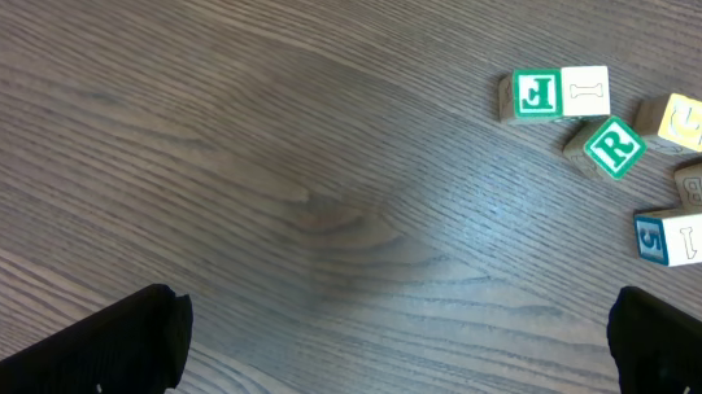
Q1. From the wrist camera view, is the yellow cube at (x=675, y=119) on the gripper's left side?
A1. No

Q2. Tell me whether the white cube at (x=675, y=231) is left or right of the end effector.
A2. Right, that's it.

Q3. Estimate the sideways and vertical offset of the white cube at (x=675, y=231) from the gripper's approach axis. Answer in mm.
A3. The gripper should go 179 mm right and 77 mm down.

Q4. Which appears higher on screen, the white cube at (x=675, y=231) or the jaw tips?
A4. The white cube at (x=675, y=231) is higher in the image.

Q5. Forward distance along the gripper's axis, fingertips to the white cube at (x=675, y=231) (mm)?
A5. That'd be 140 mm.

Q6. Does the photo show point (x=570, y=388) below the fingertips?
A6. Yes.

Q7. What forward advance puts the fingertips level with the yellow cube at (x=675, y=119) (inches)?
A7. 6.8 in ahead.

